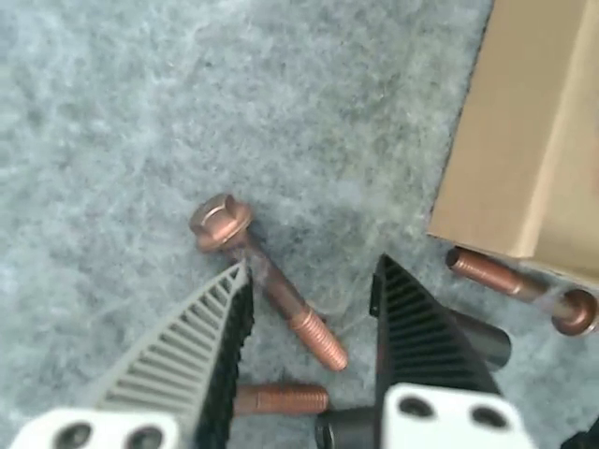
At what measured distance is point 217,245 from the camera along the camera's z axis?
0.12 meters

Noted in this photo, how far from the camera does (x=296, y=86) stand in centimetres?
14.0

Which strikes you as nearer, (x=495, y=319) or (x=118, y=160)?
(x=118, y=160)

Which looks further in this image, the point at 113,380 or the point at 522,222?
the point at 522,222

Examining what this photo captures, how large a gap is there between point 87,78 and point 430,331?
118mm

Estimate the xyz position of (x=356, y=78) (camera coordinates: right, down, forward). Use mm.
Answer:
(20, -51, 146)

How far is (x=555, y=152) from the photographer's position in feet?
0.39

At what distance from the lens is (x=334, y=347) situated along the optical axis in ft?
0.48

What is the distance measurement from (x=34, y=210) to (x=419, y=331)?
0.11m

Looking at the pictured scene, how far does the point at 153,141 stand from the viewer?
129 millimetres

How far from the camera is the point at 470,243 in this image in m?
0.13

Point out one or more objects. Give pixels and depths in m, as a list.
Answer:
- sleeve (346, 433): 0.144 m

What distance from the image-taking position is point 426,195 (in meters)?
0.16

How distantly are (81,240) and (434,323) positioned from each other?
10.2 cm

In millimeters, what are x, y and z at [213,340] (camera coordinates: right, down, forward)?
(-19, 25, 95)

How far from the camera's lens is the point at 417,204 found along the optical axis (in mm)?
156

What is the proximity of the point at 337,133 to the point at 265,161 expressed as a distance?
0.090ft

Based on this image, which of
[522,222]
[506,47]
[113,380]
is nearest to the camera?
[113,380]
